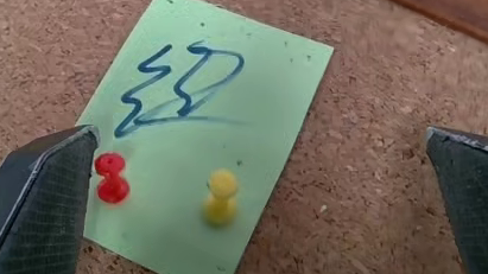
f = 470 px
<question>need width of the green note
Answer in cm. Digits only.</question>
<answer>5.3</answer>
<question>what depth is the yellow pushpin seen at [221, 202] at
Answer in cm. Digits only.</question>
<answer>10.9</answer>
<question>How far is the red pushpin seen at [113, 189] from where the picture was taken? Answer in cm. Digits only.</question>
<answer>11.0</answer>
